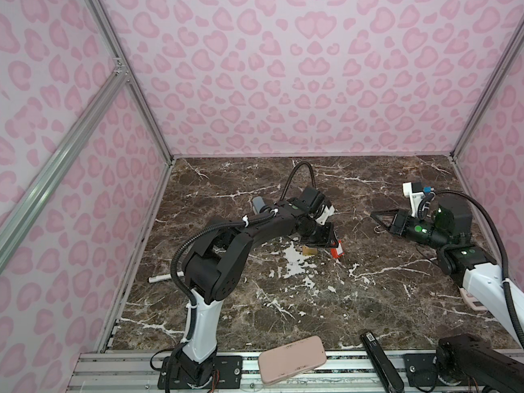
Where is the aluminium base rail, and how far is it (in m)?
(113, 379), 0.752 m
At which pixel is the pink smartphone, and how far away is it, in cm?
(284, 362), 74.9 cm
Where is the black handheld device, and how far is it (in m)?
(392, 379), 0.693 m
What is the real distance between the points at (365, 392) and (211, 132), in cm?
96.8
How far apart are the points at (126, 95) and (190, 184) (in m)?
0.368
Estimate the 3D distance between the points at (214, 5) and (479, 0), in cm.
73.5
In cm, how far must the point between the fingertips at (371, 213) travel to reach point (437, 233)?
16.9
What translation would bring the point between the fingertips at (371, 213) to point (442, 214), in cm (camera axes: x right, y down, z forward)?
11.1, -1.5, -15.3
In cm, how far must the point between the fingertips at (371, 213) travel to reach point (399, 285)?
27.0
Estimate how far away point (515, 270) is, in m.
0.956
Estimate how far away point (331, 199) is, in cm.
108.6
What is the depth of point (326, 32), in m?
0.903
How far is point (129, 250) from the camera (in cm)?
101.2
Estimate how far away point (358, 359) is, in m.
0.777
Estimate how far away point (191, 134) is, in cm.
119.0
